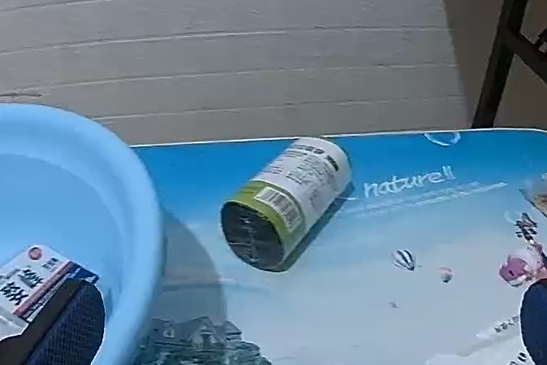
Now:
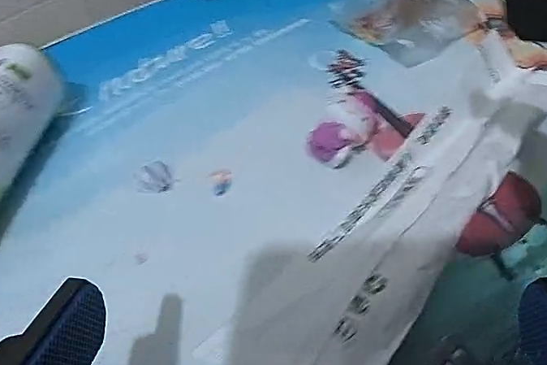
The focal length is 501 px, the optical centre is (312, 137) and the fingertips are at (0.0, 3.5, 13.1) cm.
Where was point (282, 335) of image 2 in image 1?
[477, 363]
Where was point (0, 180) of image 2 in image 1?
[306, 229]
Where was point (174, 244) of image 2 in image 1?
[416, 303]
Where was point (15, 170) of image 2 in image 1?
[312, 224]
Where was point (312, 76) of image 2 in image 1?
[505, 225]
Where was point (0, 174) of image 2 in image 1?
[308, 225]
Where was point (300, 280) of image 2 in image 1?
[490, 339]
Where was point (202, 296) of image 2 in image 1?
[431, 336]
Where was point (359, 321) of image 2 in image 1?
out of view
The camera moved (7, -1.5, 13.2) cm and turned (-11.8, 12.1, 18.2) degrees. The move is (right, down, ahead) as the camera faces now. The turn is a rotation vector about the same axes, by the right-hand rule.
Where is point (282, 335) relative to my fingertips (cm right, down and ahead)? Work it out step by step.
In image 1: (477, 363)
Lens distortion: too large to triangulate
Depth ≈ 14.7 cm
Right of the camera ≈ -0.9 cm
Down from the camera ≈ 6.1 cm
Offset = (right, down, depth) − fingertips = (-0.9, 6.1, 14.7) − (0.0, 3.5, 13.1) = (-0.9, 2.6, 1.6) cm
Would the fingertips close on that exact spot? no
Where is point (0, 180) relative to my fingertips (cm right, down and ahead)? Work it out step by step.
In image 1: (306, 229)
Lens distortion: too large to triangulate
Depth ≈ 17.8 cm
Right of the camera ≈ -12.9 cm
Down from the camera ≈ 1.8 cm
Offset = (right, down, depth) − fingertips = (-12.9, 1.8, 17.8) − (0.0, 3.5, 13.1) = (-12.9, -1.7, 4.7) cm
Would the fingertips close on that exact spot? no
